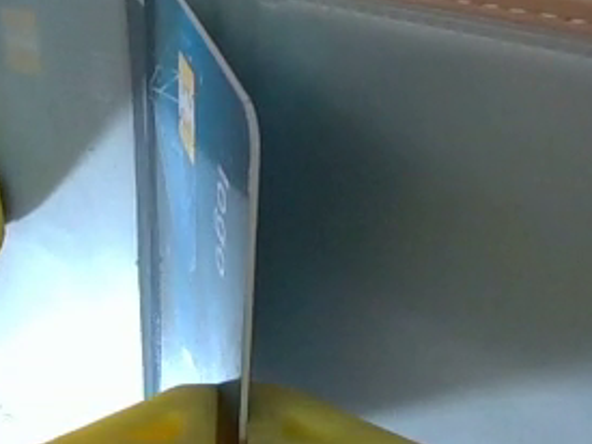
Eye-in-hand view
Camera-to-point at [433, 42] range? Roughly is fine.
101 millimeters

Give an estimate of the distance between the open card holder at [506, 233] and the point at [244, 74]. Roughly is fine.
41 millimeters

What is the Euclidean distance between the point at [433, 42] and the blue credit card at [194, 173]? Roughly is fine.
32 millimeters

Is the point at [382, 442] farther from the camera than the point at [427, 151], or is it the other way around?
the point at [427, 151]

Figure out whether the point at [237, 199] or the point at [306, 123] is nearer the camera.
the point at [237, 199]

